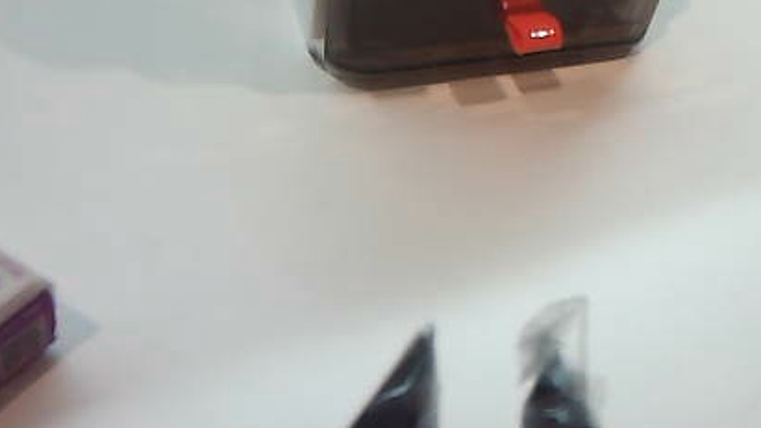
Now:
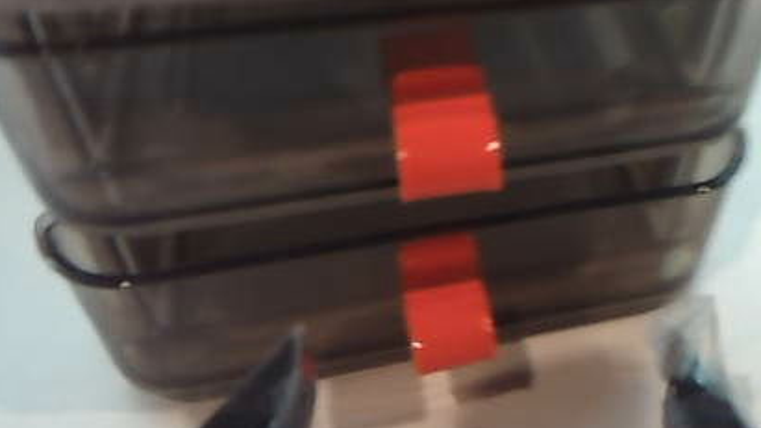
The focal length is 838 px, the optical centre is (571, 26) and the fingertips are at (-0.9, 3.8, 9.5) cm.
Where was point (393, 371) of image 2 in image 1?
[481, 80]
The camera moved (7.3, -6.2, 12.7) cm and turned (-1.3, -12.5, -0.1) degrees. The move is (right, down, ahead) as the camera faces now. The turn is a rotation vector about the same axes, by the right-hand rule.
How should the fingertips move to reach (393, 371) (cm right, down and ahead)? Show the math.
Match in image 1: (481, 80)
Lens distortion: small
Without the rotation = (481, 80) rotated by (1.3, 12.5, 0.1) degrees = (664, 61)
Disparity in y = 61 - 371 = -310 px
Pixels from centre = 61 - 26 = 35 px
Depth = (focal length · move down - pixels from centre · move ahead) / disparity = (838 · (-6.2) - 35 · 12.7) / (-310) = (-5195.6 - 444.5) / (-310) = -5640.1 / (-310) = 18.2 cm
Right of the camera = (x - centre x) · depth / focal length = (393 - 571) · 18.2 / 838 = -3.9 cm
Down from the camera = (y - centre y) · depth / focal length = (371 - 26) · 18.2 / 838 = 7.5 cm
From the fingertips = (right, down, depth) - fingertips = (-3.9, 7.5, 18.2) - (-0.9, 3.8, 9.5) = (-3.0, 3.7, 8.7) cm
Between the fingers? no
